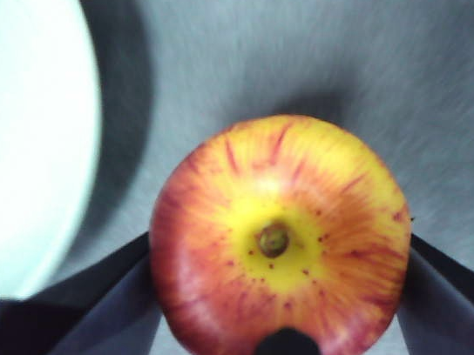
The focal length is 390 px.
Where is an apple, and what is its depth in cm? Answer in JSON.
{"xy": [281, 224], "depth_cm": 8.8}
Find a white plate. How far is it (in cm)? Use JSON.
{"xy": [46, 77], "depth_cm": 15.2}
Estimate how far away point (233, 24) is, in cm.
15.9
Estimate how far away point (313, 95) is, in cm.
16.0
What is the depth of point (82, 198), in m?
0.143
